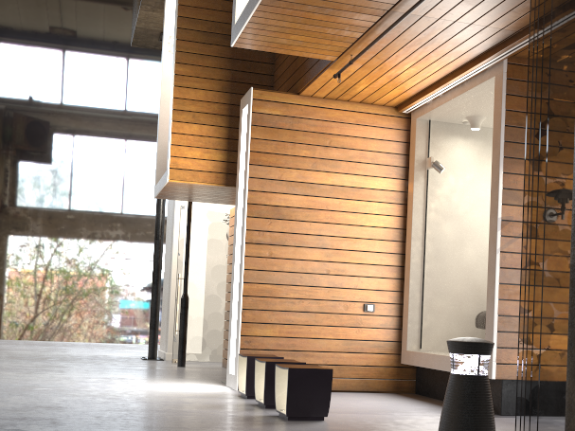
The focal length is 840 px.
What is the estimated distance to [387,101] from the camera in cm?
888

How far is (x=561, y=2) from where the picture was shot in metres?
4.50

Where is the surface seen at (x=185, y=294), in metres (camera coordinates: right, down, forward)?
(-1.42, 1.09, 11.68)

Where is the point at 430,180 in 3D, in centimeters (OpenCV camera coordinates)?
(152, -37, 890)

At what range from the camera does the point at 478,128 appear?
8.71 m

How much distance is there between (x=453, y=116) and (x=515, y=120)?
164 centimetres

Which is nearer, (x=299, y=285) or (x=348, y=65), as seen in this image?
(x=348, y=65)

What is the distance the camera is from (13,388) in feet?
25.0

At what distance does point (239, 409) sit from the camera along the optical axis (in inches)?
263

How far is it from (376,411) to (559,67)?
11.6ft

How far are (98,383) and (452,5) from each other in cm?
509

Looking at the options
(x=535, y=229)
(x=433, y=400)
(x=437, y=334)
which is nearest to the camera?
(x=535, y=229)

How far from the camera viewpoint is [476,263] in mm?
8943

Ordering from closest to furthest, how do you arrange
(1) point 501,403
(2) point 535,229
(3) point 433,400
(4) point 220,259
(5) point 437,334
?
(2) point 535,229
(1) point 501,403
(3) point 433,400
(5) point 437,334
(4) point 220,259

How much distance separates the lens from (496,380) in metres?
7.12

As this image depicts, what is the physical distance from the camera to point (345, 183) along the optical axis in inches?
349

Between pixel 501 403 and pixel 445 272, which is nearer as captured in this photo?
pixel 501 403

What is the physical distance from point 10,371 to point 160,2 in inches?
219

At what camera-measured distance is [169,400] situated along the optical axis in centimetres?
718

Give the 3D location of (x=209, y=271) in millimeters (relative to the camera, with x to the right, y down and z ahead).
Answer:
(-1176, 853, 12785)

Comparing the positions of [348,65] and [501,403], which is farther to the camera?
[348,65]

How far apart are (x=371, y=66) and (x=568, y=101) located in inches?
135

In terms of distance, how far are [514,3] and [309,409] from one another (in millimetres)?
3285
